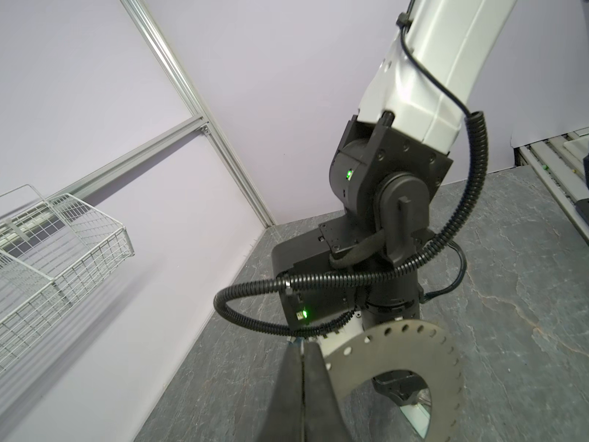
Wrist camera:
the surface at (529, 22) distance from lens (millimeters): 446
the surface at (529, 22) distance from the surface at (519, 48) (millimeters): 38
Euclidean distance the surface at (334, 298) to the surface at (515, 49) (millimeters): 608
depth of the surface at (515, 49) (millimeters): 472
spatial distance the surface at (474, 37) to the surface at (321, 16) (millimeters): 493
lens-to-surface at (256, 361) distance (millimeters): 459
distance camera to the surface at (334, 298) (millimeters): 194
